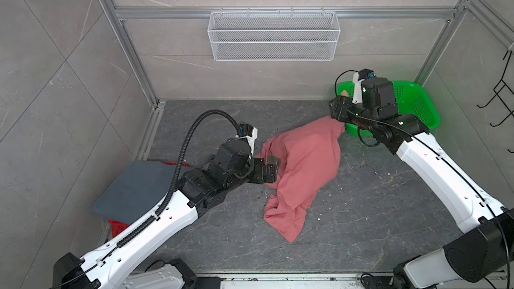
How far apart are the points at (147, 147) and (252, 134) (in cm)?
62.1
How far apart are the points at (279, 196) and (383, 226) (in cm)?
34.8
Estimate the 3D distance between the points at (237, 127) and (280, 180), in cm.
37.8
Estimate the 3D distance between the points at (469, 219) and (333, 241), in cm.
48.2
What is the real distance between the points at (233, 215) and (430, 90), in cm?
95.5
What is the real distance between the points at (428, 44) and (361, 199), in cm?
65.7
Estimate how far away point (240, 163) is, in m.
0.56
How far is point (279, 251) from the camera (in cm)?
82.2
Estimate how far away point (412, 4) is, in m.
0.94
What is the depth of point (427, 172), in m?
0.50
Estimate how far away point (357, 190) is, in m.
0.95
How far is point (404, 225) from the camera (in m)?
0.87
